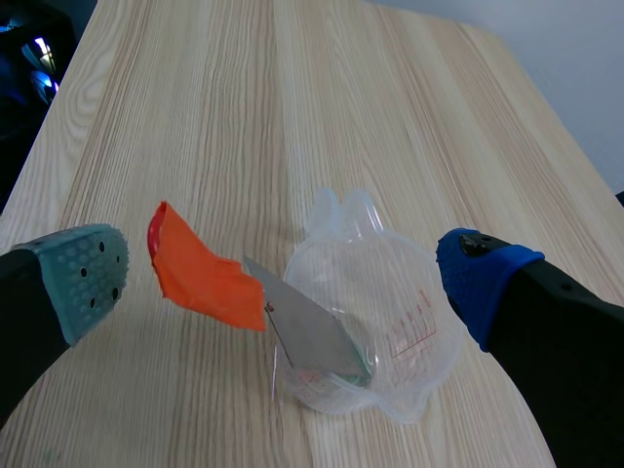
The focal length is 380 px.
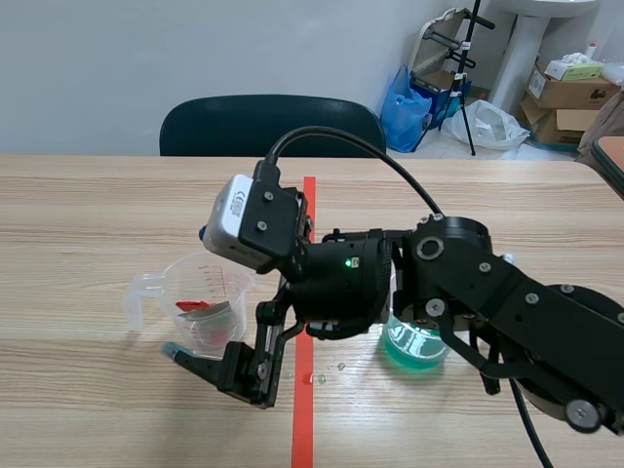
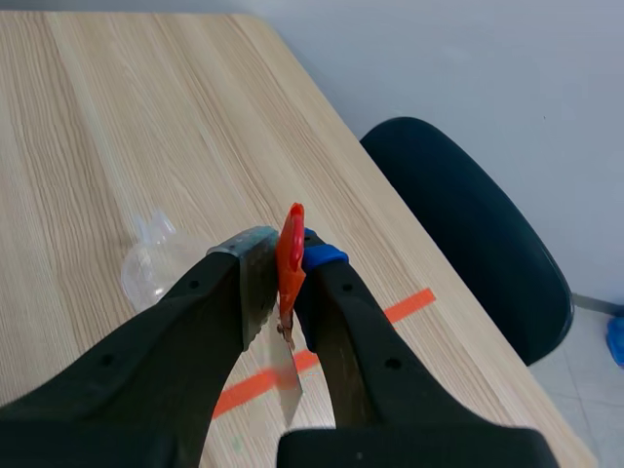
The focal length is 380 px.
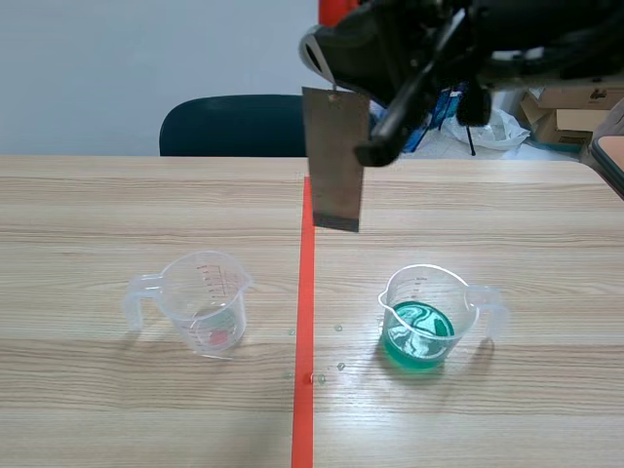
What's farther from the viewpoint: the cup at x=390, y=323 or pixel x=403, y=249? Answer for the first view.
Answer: The cup at x=390, y=323.
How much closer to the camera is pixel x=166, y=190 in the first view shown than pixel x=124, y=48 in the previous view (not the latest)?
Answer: 0.302 m.
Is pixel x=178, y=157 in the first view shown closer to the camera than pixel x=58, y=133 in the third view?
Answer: Yes.
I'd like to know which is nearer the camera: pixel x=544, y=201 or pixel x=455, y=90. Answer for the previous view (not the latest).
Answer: Pixel x=455, y=90.
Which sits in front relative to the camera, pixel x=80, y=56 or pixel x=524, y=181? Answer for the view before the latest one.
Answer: Pixel x=80, y=56.
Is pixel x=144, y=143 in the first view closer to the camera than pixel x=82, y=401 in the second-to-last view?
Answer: No.
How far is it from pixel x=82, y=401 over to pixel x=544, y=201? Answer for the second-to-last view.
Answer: 1.299 m.
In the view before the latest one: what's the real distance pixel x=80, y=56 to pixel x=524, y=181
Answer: 1.082 m.
